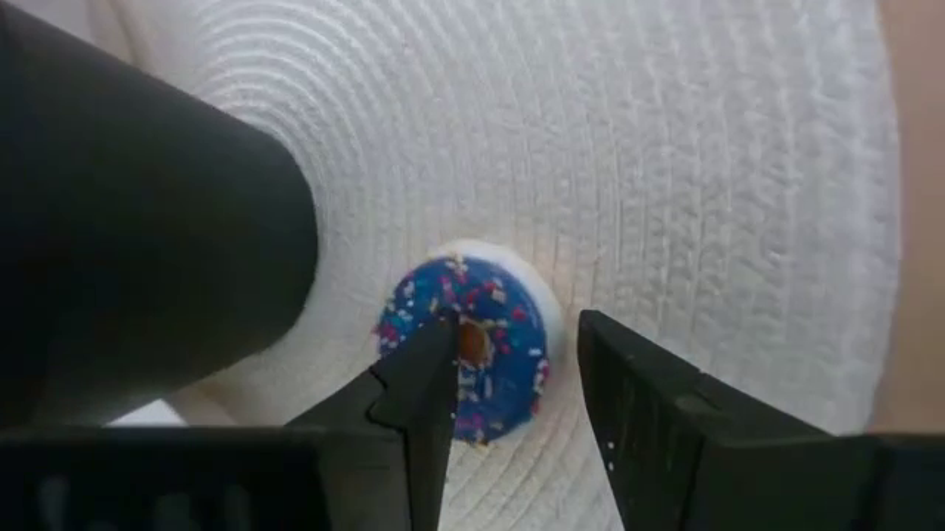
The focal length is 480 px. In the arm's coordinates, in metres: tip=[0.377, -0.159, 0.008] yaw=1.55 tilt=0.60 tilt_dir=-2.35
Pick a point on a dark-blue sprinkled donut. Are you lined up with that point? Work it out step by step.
Dark-blue sprinkled donut: at (465, 354)
Where the gripper would land if lowered straight down: (517, 345)
Gap right in the image ≈ -0.010 m
Gap up in the image ≈ -0.002 m
Image right, in the arm's axes = (cos(yaw), sin(yaw)) = (cos(1.55), sin(1.55)) = (0.021, 1.000)
Image up, in the arm's axes = (-sin(yaw), cos(yaw)) = (-1.000, 0.021)
Move = gap right · image right + gap up · image up = -0.010 · (0.021, 1.000) + (-0.002) · (-1.000, 0.021) = (0.002, -0.010) m
Goal = tip + move = (0.377, -0.159) + (0.002, -0.010) = (0.379, -0.169) m
Length of the move = √(0.002² + (-0.010)²) = 0.010 m
Lined up (within 0.02 m)? 0.010 < 0.02, so yes
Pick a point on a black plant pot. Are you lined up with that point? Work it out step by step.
Black plant pot: at (133, 235)
Where the gripper would land if lowered straight down: (517, 345)
Gap right in the image ≈ -0.065 m
Gap up in the image ≈ 0.024 m
Image right, in the arm's axes = (cos(yaw), sin(yaw)) = (cos(1.55), sin(1.55)) = (0.021, 1.000)
Image up, in the arm's axes = (-sin(yaw), cos(yaw)) = (-1.000, 0.021)
Move = gap right · image right + gap up · image up = -0.065 · (0.021, 1.000) + 0.024 · (-1.000, 0.021) = (-0.025, -0.064) m
Goal = tip + move = (0.377, -0.159) + (-0.025, -0.064) = (0.352, -0.223) m
Length of the move = √((-0.025)² + (-0.064)²) = 0.069 m
Lined up (within 0.02 m)? 0.069 ≥ 0.02, so no
